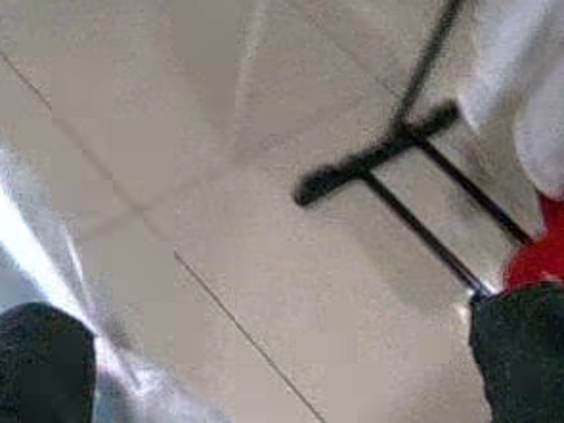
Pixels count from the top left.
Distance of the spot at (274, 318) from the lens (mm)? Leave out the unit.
1037
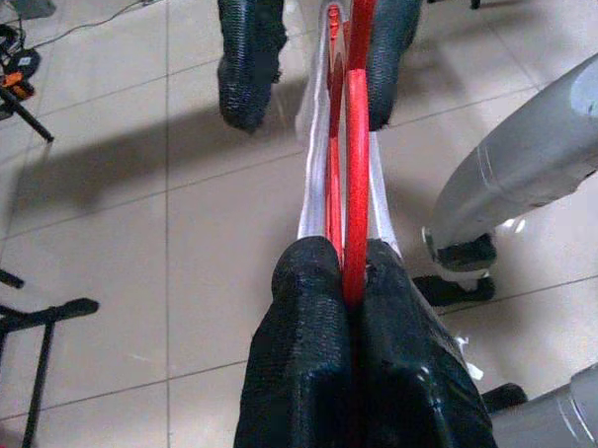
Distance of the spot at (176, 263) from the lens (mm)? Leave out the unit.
1056
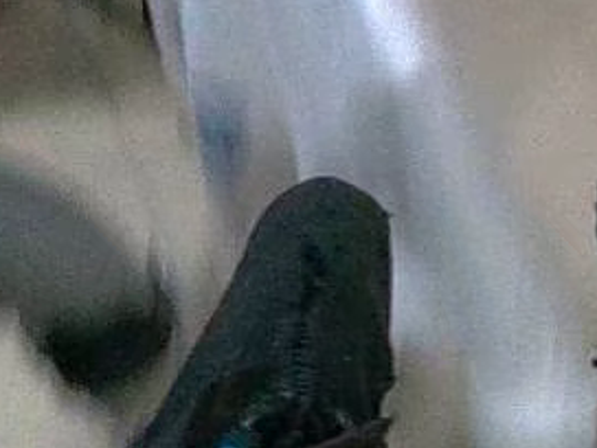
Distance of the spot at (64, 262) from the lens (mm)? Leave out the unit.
553
